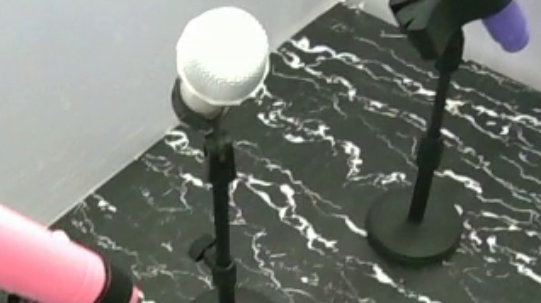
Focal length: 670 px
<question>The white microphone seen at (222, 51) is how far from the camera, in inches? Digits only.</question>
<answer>13.1</answer>
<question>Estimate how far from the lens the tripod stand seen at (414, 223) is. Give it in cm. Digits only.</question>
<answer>76.5</answer>
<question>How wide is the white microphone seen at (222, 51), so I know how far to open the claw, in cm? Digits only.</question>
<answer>4.7</answer>
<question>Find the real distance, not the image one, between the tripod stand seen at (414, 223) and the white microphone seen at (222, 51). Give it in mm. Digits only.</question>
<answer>476</answer>
